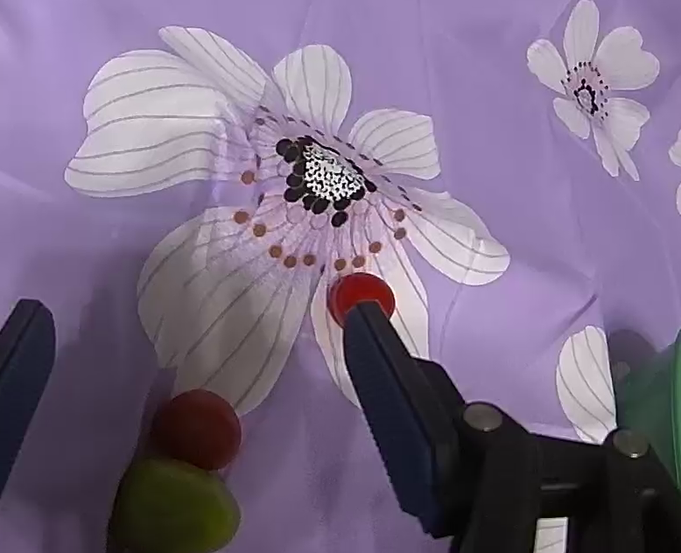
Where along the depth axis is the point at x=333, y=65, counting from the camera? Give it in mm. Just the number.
317
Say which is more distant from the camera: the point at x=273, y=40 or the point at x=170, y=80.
point at x=273, y=40
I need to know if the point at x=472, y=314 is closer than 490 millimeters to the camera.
yes
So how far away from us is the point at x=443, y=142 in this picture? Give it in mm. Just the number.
347
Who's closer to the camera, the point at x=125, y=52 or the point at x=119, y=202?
point at x=119, y=202
